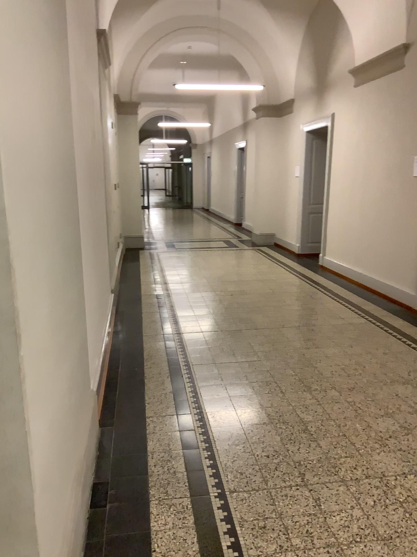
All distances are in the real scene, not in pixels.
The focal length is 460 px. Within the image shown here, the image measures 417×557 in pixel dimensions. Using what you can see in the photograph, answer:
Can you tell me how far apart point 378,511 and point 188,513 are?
893mm

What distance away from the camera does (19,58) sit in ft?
4.18

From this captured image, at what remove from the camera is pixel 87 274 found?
2.84m

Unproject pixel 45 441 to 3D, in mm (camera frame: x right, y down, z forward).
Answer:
(-502, 524, 1425)

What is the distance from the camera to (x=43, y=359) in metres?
1.48

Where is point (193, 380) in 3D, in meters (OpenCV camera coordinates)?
(-0.11, 0.83, 3.54)

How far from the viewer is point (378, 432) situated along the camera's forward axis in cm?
282

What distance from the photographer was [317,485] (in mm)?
2350

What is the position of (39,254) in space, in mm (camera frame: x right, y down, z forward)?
(-535, -56, 1459)

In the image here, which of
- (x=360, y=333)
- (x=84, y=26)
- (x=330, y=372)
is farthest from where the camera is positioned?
(x=360, y=333)

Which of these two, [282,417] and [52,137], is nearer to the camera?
[52,137]

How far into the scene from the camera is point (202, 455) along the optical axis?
8.52 ft

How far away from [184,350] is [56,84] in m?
2.76

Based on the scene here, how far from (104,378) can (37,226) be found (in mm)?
2354

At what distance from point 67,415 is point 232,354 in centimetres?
228

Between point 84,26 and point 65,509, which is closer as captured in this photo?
point 65,509

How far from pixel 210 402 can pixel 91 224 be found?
58.6 inches

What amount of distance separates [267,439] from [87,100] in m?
2.40

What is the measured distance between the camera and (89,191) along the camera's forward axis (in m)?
3.11

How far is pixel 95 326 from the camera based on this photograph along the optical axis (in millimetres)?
3055

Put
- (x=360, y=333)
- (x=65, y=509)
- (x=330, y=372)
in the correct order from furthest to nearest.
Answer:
(x=360, y=333) → (x=330, y=372) → (x=65, y=509)

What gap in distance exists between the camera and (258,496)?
227 cm
